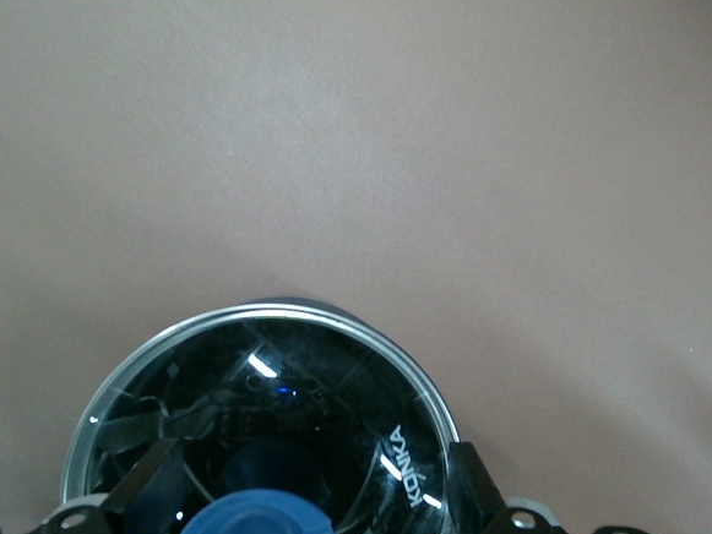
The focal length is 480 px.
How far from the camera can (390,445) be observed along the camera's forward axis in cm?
21.5

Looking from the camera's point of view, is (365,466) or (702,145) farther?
(702,145)

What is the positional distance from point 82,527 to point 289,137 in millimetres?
223

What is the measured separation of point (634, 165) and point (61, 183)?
0.345 meters

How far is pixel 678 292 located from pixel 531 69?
6.70 inches

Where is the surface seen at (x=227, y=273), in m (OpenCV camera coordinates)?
(-0.076, 0.004, 0.281)

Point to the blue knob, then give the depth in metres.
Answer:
[257, 533], 0.162 metres

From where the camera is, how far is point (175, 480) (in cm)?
14.4

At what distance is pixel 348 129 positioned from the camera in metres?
0.282

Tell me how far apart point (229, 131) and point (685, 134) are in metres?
0.282

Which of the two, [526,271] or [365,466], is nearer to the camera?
[365,466]

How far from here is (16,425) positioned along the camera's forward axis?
0.274 meters

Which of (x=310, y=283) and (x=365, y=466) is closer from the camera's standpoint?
(x=365, y=466)

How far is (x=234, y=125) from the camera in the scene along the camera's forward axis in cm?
27.6

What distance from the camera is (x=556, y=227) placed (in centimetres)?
29.7

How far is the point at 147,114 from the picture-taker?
10.69 inches

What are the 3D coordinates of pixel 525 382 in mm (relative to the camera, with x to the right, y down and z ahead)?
(107, 73, 301)

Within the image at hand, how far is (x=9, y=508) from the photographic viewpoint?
27.6 cm
